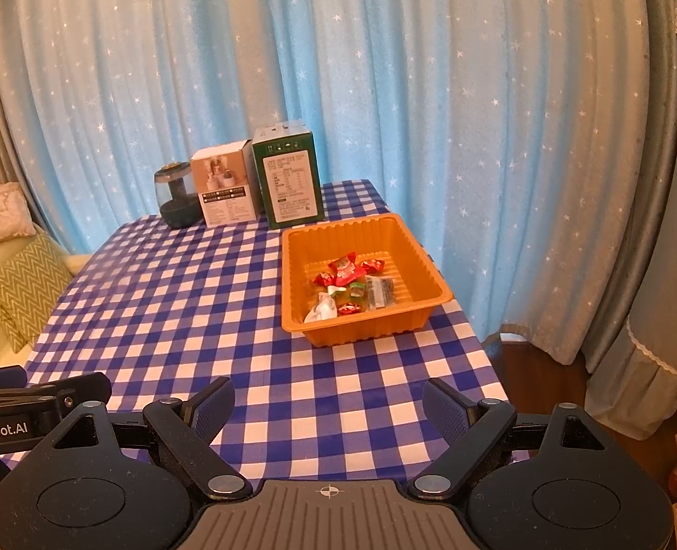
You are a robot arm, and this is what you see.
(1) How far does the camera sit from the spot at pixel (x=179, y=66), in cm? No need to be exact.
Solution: 87 cm
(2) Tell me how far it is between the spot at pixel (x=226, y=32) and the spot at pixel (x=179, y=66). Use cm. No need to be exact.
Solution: 18 cm
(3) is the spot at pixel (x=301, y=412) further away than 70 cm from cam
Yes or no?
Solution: no
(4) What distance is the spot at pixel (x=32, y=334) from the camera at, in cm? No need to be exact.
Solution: 102 cm
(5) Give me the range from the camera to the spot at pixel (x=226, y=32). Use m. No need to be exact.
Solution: 0.86 m
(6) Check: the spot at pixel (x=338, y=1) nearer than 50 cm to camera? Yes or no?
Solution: no
